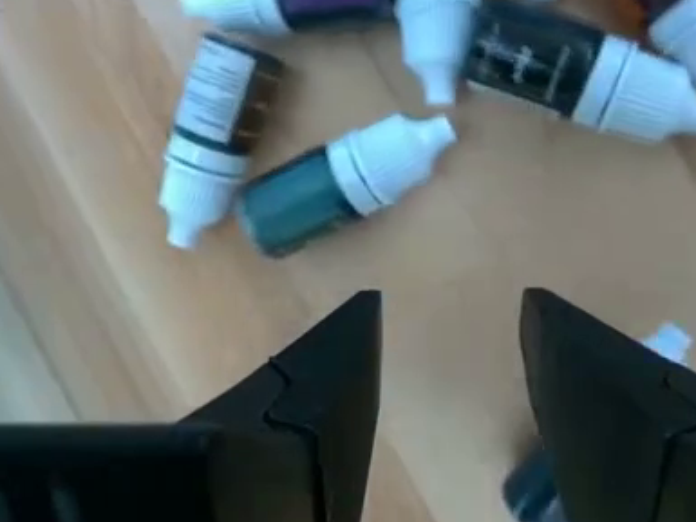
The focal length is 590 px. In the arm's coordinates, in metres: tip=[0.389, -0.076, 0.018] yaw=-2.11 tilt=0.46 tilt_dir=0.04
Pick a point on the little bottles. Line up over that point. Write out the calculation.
Little bottles: pixel (451, 11)
Going straight down, the gripper lands at: (473, 305)
Offset right in the image ≈ -0.001 m
Offset up in the image ≈ 0.059 m
Image right, in the arm's axes = (cos(yaw), sin(yaw)) = (cos(-2.11), sin(-2.11)) = (-0.513, -0.858)
Image up, in the arm's axes = (-sin(yaw), cos(yaw)) = (0.858, -0.513)
Move = offset right × image right + offset up × image up = -0.001 × (-0.513, -0.858) + 0.059 × (0.858, -0.513) = (0.051, -0.029) m
New position = tip + move = (0.389, -0.076) + (0.051, -0.029) = (0.440, -0.105) m
Distance to move = √(0.051² + (-0.029)²) = 0.059 m
Lined up before the move (within 0.02 m)? 0.059 ≥ 0.02, so no
